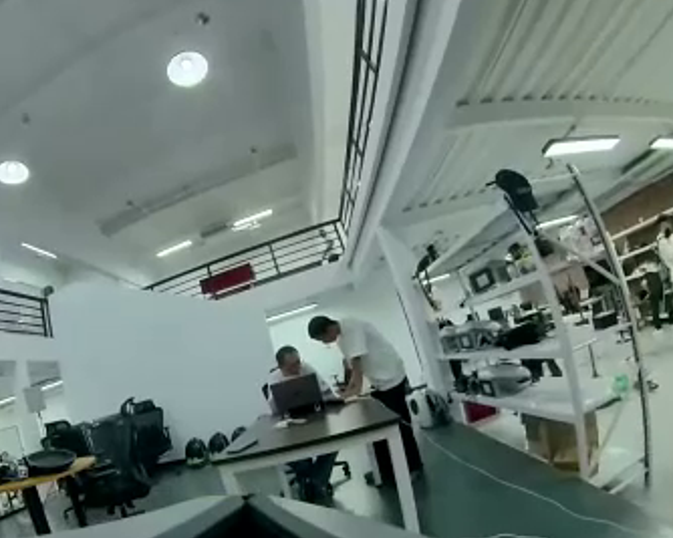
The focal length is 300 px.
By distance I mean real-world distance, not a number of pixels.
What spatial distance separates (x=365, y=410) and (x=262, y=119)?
230.39 inches

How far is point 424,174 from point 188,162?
15.632ft

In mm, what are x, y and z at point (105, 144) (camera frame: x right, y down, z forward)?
(-3865, -2492, 4445)

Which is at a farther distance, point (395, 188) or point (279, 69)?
point (279, 69)

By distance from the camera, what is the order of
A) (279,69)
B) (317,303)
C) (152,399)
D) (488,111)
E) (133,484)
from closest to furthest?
(133,484)
(488,111)
(152,399)
(279,69)
(317,303)

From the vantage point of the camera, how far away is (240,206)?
26.619ft

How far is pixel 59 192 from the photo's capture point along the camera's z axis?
15.148 feet

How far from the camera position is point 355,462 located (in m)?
2.523

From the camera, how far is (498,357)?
2.102m

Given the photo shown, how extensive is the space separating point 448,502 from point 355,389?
36.67 inches

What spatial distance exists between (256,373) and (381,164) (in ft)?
10.023

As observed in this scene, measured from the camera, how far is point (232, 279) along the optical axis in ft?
19.189

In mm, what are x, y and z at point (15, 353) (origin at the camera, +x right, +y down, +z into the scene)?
(-4778, 996, 2837)

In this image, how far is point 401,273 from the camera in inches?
137.49

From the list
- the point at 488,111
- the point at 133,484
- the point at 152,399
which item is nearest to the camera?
the point at 133,484

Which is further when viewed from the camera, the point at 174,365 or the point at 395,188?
the point at 174,365

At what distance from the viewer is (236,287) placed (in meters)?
5.814

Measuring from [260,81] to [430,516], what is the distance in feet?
19.852

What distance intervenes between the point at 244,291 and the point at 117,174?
3.569 metres

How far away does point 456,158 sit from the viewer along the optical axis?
338.0cm

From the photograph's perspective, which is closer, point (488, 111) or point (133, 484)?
point (133, 484)

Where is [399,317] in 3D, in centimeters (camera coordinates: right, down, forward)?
(135.3, 98.0, 652.5)

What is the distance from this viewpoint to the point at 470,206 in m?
4.460
